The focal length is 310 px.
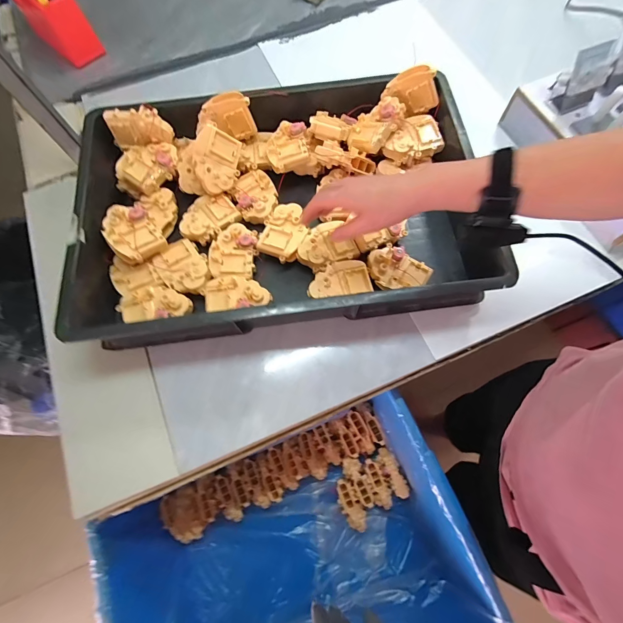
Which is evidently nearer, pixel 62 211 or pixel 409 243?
pixel 409 243

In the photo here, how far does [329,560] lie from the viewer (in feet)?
1.959

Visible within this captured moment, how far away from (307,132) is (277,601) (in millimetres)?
876

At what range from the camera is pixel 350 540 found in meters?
0.615

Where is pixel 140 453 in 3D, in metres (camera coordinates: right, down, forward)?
(-0.236, 0.198, 0.431)

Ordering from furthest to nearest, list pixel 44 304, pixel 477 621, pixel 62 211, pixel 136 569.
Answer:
pixel 62 211 > pixel 44 304 > pixel 136 569 > pixel 477 621

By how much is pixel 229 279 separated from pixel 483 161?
35.4cm

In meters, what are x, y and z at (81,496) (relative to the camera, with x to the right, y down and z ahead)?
(-0.301, 0.244, 0.406)

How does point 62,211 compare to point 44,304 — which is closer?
point 44,304

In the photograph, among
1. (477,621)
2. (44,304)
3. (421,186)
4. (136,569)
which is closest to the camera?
(421,186)

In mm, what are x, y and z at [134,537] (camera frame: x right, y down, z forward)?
(-298, 382, 516)

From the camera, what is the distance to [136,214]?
0.497 meters

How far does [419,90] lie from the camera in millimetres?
531

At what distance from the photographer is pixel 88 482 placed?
1.359 ft

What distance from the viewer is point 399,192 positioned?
352 millimetres

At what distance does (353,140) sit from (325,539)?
2.482ft

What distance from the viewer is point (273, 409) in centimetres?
45.0

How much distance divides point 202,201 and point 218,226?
58 millimetres

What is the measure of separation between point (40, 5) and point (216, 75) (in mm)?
344

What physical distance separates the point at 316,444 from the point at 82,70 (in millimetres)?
958

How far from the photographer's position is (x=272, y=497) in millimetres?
605

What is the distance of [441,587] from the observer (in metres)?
0.476

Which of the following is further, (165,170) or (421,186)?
(165,170)
